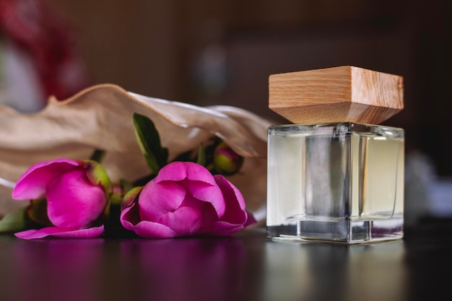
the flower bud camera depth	56.2 centimetres
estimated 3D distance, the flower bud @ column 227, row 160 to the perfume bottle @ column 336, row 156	7.0 centimetres
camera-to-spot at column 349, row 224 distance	51.7 centimetres
